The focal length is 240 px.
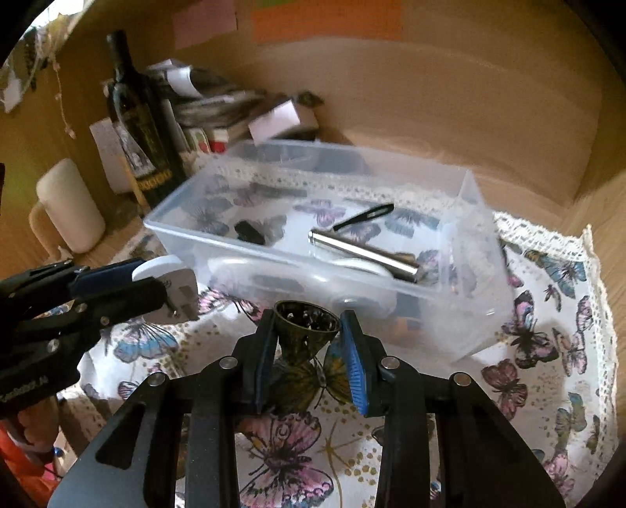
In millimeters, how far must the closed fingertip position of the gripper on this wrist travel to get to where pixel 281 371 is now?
53

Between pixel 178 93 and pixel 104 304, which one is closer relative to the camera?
pixel 104 304

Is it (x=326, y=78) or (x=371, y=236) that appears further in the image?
(x=326, y=78)

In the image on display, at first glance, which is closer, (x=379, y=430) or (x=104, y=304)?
(x=104, y=304)

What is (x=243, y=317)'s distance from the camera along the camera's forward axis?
0.18m

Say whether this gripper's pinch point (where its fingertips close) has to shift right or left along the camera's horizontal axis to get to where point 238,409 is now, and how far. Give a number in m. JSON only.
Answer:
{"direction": "left", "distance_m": 0.023}

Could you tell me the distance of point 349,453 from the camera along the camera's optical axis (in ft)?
0.37

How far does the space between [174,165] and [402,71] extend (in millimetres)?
330

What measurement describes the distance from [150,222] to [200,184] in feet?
0.23

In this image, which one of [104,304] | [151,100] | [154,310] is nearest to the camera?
[104,304]

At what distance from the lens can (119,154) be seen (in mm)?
291

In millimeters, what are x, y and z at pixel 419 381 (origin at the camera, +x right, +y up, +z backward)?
(36, -40, -65)

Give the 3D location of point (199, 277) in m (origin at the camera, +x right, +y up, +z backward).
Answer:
(-0.097, -0.016, -0.201)

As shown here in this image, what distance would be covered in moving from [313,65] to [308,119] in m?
0.09

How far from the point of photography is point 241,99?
0.25m

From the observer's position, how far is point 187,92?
23.5cm

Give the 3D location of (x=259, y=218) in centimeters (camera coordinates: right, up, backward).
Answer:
(-5.4, 4.6, -26.7)

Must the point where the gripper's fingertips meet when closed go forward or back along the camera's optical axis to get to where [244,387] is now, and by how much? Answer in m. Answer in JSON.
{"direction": "back", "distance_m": 0.060}

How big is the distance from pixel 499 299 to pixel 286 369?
0.14m

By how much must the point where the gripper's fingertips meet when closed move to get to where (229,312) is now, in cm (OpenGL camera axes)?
(-6.4, -0.8, -5.8)

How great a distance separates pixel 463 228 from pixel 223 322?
22.7cm

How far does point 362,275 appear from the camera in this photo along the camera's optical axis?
0.387ft

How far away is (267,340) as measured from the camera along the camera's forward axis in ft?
0.31

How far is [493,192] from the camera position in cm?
27.2

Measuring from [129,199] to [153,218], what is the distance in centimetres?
30.5

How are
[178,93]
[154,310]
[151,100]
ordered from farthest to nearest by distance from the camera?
1. [178,93]
2. [151,100]
3. [154,310]

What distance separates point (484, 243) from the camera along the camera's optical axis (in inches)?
5.33
